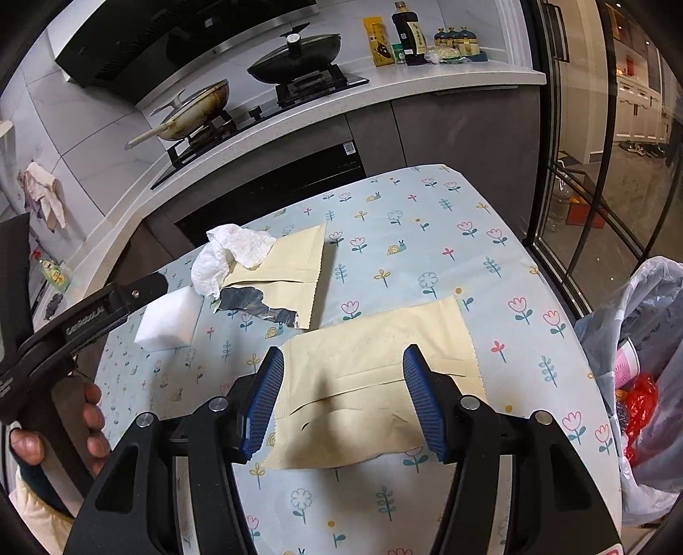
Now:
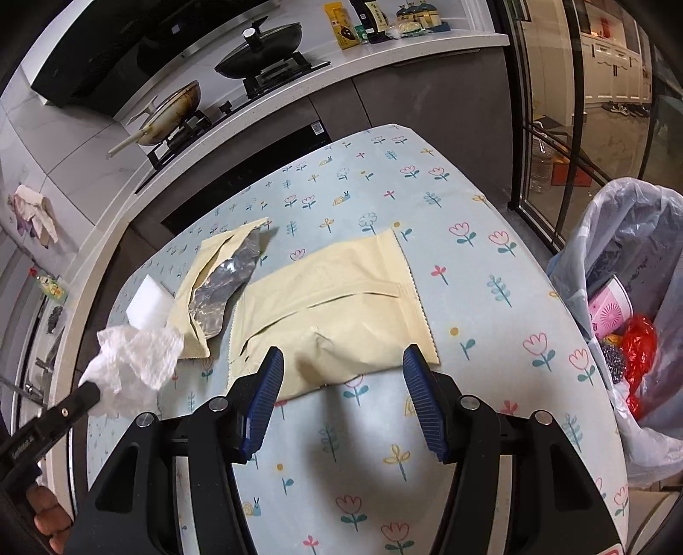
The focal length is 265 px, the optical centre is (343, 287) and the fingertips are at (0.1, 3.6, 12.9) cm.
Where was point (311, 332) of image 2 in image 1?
[388, 414]
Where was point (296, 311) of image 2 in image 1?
[366, 386]
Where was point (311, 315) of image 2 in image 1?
[385, 393]
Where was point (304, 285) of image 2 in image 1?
[373, 354]
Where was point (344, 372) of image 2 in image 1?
[407, 445]
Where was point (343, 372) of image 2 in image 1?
[407, 444]
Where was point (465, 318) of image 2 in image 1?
[519, 396]
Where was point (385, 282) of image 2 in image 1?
[453, 360]
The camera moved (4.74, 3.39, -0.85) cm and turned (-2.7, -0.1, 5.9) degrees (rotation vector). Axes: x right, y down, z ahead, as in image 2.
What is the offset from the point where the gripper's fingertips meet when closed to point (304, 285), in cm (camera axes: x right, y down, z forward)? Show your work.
Match in image 1: (373, 354)
Lens distortion: small
With the camera's turn undone = (373, 354) rotated by (2.7, 0.1, -5.9) degrees = (379, 337)
Shift in x = 379 - 304 = 75 px
Pixels from centre = 379 - 343 = 36 px
Depth = (focal length · move right - pixels from centre · move ahead) / shift = (265 · 4.74 - 36 · (-0.85)) / 75 = (1256.1 - (-30.6)) / 75 = 1286.7 / 75 = 17.2 cm
Right of the camera = (x - centre x) · depth / focal length = (304 - 343) · 17.2 / 265 = -2.5 cm
Down from the camera = (y - centre y) · depth / focal length = (285 - 287) · 17.2 / 265 = -0.1 cm
Offset = (right, down, depth) - fingertips = (-2.5, -0.1, 17.2) - (0.1, 3.6, 12.9) = (-2.6, -3.7, 4.3) cm
Between the fingers? no
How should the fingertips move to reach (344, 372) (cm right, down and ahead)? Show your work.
Match in image 1: (407, 445)
Lens distortion: too large to triangulate
Depth by eye ≈ 14.5 cm
Right of the camera ≈ 0.1 cm
Down from the camera ≈ 4.9 cm
Offset = (right, down, depth) - fingertips = (0.1, 4.9, 14.5) - (0.1, 3.6, 12.9) = (0.0, 1.3, 1.6) cm
Between the fingers? maybe
